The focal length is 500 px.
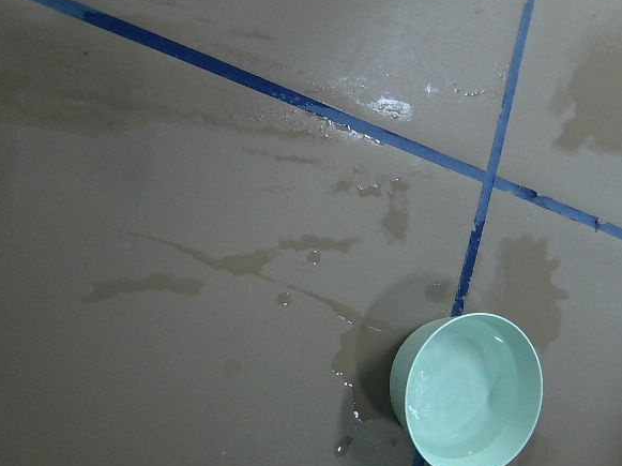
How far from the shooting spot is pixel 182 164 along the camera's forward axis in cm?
33.6

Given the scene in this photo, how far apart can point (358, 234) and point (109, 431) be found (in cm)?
21.7

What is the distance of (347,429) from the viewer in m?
0.371

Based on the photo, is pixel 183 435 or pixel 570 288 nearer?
pixel 183 435

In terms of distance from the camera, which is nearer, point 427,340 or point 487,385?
point 427,340

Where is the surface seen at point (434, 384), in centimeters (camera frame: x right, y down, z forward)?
(9.6, 11.8, 38.8)

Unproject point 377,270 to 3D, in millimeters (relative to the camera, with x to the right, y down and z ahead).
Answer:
(51, 29, 383)

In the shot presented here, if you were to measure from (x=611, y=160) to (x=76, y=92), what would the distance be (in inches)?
17.91

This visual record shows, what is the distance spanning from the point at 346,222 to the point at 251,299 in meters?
0.092

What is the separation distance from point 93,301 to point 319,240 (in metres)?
0.159

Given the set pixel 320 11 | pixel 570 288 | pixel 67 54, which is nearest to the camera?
pixel 67 54

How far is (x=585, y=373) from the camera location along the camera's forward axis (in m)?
0.450

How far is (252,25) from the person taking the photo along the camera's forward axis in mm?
355

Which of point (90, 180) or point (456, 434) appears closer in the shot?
point (90, 180)

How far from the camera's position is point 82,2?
31.8 centimetres

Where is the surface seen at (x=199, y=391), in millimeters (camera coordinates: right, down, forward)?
(-76, 108, 335)

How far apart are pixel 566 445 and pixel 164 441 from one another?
34.9 cm

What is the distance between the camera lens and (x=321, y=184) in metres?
0.369

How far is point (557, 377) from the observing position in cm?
44.0

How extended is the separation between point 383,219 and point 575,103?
222 millimetres

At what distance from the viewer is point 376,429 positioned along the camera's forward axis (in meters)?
0.379

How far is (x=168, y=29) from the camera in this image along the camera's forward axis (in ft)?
1.100

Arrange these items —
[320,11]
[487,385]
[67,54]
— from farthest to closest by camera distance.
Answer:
1. [487,385]
2. [320,11]
3. [67,54]
